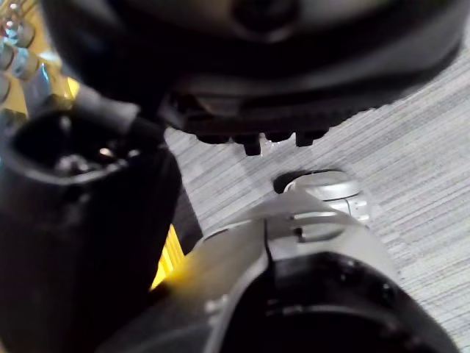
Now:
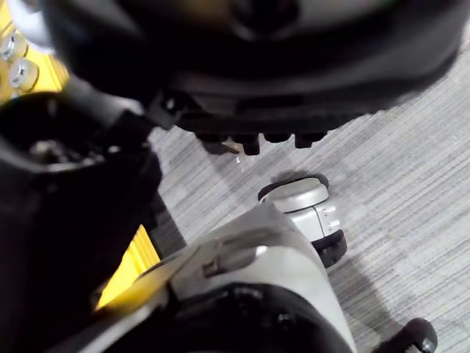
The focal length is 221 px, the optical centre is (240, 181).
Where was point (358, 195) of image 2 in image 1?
[375, 195]
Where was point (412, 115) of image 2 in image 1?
[443, 122]
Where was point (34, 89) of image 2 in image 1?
hidden
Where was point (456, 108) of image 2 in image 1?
out of view
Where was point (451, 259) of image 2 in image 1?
[459, 269]
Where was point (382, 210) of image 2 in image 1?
[397, 213]
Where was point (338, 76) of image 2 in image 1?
on the gripper
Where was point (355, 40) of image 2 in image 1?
on the gripper
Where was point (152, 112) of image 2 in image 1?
on the gripper
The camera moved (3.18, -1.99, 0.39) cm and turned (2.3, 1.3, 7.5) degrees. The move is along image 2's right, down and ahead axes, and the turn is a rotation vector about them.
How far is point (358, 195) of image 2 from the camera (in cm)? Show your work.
In image 1: (375, 195)
Lens distortion: small
Without the rotation = (375, 195) rotated by (-2.3, -1.3, -7.5) degrees = (370, 186)
Shift in x = 370 − 358 = 12 px
Pixels from centre = 370 − 240 = 130 px
Depth = (focal length × move right − pixels from centre × move ahead) ÷ shift = (221 × 3.18 − 130 × 0.39) ÷ 12 = (702.78 − 50.7) ÷ 12 = 652.08 ÷ 12 = 54.3 cm
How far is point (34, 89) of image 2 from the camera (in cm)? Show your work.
In image 1: hidden, so can't triangulate
Depth ≈ 64.7 cm
